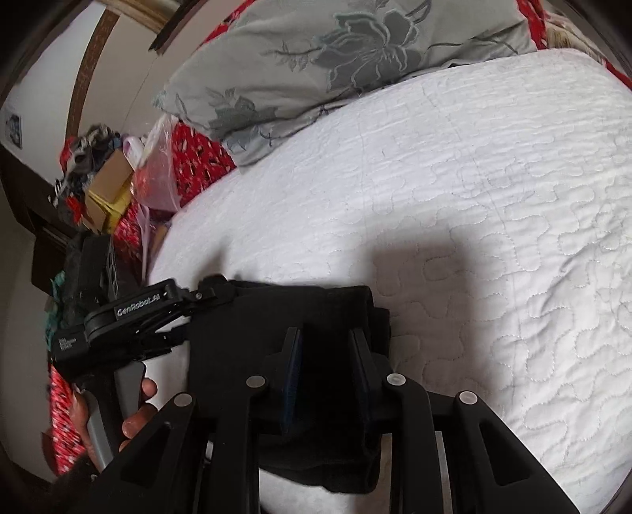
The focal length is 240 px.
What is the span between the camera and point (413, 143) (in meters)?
0.187

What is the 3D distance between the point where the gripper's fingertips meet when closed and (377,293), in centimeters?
5.0

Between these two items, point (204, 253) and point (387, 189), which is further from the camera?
point (204, 253)

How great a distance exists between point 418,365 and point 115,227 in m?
1.141

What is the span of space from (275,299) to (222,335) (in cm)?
5.7

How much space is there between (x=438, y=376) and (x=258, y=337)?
0.117m

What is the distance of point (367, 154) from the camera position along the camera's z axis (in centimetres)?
21.6

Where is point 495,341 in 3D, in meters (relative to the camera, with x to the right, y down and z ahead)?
(0.092, 0.037, 0.101)

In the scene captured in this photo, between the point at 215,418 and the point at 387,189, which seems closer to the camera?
the point at 215,418

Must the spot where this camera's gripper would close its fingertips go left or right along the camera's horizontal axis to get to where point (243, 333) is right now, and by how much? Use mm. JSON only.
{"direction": "left", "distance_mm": 59}

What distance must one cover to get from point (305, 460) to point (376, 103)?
14.23 inches

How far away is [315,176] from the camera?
247mm

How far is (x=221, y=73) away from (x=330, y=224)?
31.0cm

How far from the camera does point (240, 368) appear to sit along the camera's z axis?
0.158 meters

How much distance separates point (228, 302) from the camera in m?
0.187

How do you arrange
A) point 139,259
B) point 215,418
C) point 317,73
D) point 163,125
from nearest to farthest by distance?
point 215,418
point 317,73
point 163,125
point 139,259

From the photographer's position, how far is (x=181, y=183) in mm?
598

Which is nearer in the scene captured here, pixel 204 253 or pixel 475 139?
pixel 475 139

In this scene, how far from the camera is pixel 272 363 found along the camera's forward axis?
91 millimetres

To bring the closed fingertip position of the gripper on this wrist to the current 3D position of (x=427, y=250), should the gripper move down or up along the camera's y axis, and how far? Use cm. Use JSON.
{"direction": "up", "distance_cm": 5.0}

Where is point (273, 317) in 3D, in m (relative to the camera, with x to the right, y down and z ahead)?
(-0.032, 0.030, 0.158)

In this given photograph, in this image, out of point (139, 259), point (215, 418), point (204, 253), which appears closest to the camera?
point (215, 418)

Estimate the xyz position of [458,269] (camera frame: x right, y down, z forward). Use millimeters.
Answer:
(81, -2, 129)

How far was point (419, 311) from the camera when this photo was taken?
13.4cm

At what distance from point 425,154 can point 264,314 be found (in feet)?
0.593

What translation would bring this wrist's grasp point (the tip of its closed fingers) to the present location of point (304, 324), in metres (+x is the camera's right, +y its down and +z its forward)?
(-0.012, -0.006, 0.013)

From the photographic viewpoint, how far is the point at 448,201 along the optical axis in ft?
0.486
